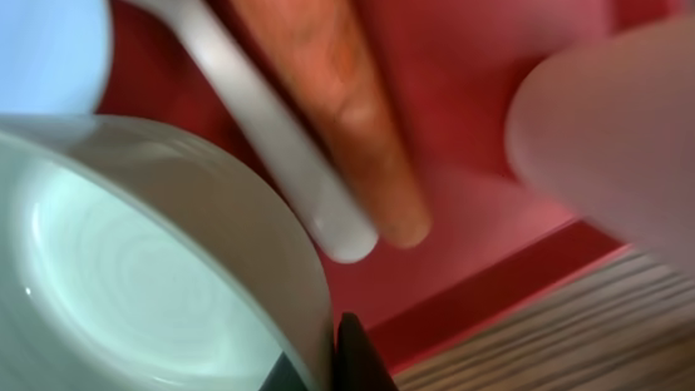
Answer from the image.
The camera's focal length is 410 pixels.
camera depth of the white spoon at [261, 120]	13.0 cm
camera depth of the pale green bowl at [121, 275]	11.6 cm
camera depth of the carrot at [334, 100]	12.0 cm
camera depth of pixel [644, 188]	9.7 cm
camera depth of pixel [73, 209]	10.9 cm
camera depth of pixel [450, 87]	15.3 cm
